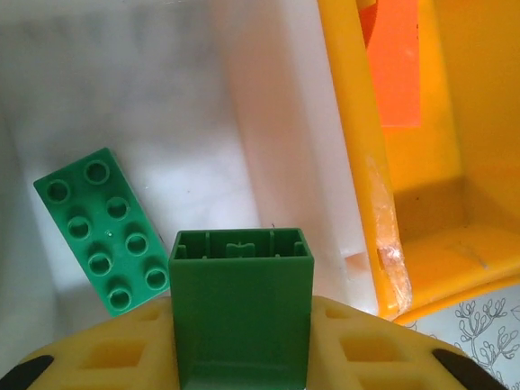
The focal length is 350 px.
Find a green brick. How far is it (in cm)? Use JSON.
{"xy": [240, 298], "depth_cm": 7.8}
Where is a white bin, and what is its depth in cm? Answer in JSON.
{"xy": [169, 77], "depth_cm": 16.2}
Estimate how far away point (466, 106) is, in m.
0.192
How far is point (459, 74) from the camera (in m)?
0.191
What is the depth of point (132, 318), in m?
0.079
